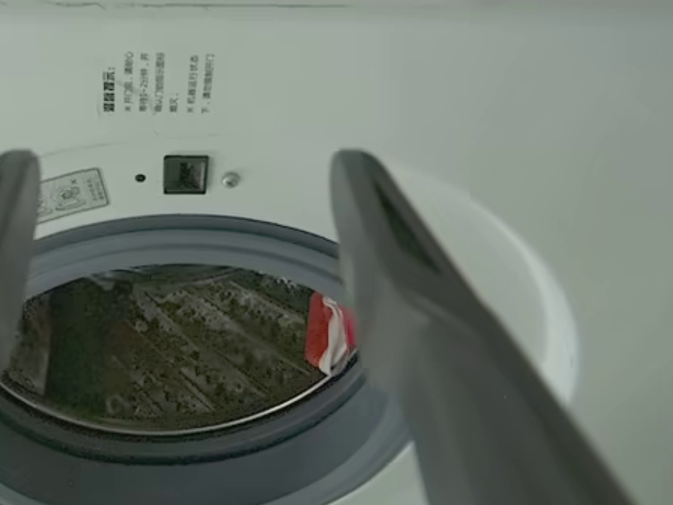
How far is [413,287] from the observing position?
0.092m

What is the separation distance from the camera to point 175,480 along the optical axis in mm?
621

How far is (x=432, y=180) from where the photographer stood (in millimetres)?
363

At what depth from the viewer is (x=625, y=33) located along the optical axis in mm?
331

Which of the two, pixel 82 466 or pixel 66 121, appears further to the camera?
pixel 82 466

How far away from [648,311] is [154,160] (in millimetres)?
294

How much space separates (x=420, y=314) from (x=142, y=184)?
11.22 inches

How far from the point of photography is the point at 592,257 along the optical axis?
0.426m

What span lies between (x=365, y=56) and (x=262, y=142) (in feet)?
0.189

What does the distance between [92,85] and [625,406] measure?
40.8 centimetres

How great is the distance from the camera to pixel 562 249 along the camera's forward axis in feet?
1.365

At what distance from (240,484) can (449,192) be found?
1.154 feet

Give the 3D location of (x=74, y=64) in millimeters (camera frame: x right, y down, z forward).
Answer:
(-103, -74, 277)

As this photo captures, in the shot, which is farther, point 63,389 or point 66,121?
point 63,389

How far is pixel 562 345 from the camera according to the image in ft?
1.600

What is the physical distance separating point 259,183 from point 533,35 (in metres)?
0.139

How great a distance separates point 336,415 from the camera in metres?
0.614

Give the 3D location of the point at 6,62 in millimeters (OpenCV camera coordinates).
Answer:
(-129, -73, 269)

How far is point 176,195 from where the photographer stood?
0.363 meters

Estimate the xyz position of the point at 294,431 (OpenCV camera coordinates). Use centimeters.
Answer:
(-3.8, 14.5, 64.3)
